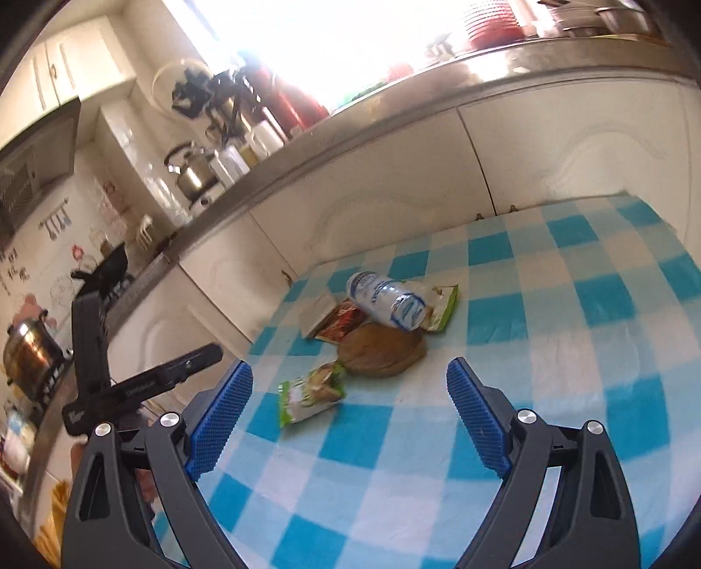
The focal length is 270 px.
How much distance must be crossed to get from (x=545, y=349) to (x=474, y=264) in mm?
142

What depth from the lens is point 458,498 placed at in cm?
12.2

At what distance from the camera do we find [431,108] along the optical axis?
262mm

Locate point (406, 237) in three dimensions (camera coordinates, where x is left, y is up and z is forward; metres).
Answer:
(-0.086, 0.083, 0.417)

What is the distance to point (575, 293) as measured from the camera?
182 millimetres

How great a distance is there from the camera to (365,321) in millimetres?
300

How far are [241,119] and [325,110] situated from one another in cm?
27.3

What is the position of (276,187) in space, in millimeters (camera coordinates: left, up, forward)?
(128, 172, 420)

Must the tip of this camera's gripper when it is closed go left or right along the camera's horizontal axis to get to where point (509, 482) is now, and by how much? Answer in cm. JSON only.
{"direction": "right", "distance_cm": 3.6}

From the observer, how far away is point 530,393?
0.15 metres

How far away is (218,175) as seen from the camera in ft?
1.80

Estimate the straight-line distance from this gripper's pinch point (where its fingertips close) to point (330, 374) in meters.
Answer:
0.11

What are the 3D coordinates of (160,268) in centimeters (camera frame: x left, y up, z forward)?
(56.6, 6.3, 64.9)

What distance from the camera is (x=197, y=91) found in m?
0.69

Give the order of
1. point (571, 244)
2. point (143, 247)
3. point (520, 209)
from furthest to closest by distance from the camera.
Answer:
point (143, 247)
point (520, 209)
point (571, 244)

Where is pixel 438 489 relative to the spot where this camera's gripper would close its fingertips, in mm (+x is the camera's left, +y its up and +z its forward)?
(-55, -93, 4)

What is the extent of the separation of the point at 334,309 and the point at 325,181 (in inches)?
7.92

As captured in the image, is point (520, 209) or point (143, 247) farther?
point (143, 247)

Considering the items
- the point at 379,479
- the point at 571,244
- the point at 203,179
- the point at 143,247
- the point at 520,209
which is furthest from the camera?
the point at 143,247

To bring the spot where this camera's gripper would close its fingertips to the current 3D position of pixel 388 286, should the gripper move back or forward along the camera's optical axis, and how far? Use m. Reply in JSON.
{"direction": "forward", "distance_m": 0.104}

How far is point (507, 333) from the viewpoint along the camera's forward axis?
0.20 m

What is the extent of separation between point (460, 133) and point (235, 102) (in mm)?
734

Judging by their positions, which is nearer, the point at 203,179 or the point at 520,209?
the point at 520,209

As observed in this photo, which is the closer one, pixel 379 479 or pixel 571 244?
pixel 379 479

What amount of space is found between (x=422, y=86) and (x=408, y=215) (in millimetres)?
194

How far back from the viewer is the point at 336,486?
16.8 centimetres

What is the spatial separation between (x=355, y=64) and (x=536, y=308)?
0.92 metres
